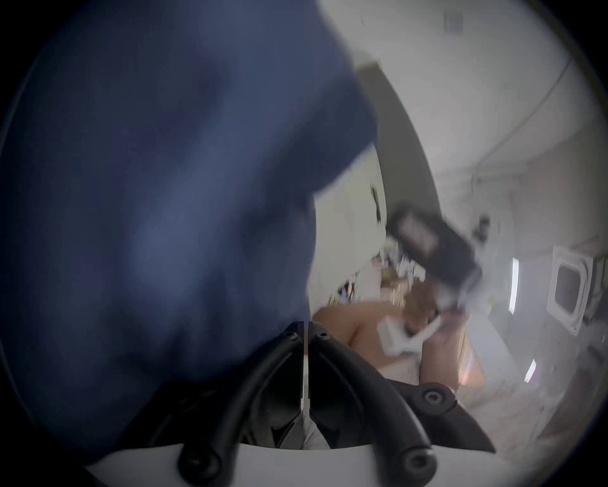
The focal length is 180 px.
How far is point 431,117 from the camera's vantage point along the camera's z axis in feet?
3.539

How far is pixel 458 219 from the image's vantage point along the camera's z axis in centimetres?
187.1

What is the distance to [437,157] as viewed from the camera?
1721 millimetres
